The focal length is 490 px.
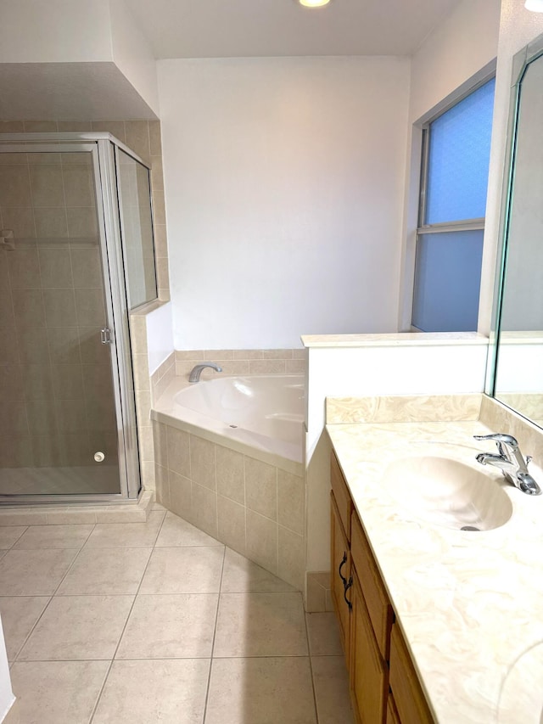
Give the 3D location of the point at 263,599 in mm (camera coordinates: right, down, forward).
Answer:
(-34, 997, 2074)

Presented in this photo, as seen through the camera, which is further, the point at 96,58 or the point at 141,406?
the point at 141,406

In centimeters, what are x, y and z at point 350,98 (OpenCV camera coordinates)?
(49, -164, 308)

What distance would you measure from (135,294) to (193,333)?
70 centimetres

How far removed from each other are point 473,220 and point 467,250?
0.16 metres

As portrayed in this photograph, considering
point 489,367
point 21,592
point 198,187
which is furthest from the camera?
point 198,187

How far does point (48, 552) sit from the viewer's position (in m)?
2.44

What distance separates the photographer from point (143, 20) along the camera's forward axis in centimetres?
248

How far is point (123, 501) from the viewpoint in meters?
2.71

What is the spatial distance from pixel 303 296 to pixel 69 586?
216 cm

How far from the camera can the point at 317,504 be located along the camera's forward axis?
1.94 metres

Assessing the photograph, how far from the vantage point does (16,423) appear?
3047mm

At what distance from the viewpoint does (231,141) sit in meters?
3.14

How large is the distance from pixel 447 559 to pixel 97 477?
92.2 inches

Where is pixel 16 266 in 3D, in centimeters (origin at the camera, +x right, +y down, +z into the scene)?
(-145, -55, 281)

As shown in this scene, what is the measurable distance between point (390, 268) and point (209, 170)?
135 centimetres

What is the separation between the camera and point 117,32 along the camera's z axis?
2158 millimetres

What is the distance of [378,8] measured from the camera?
2404mm

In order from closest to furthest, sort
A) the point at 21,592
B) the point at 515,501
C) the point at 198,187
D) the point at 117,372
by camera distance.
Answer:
the point at 515,501
the point at 21,592
the point at 117,372
the point at 198,187

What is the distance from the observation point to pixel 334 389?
1801 millimetres

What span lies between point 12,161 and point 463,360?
95.2 inches

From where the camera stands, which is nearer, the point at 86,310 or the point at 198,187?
the point at 86,310

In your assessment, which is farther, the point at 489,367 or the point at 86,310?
the point at 86,310
